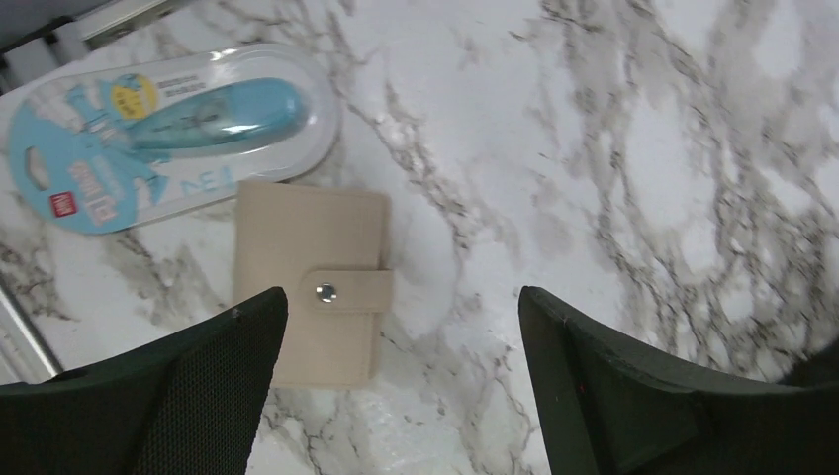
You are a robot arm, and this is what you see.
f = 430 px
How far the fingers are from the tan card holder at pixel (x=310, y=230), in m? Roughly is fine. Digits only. 0.09
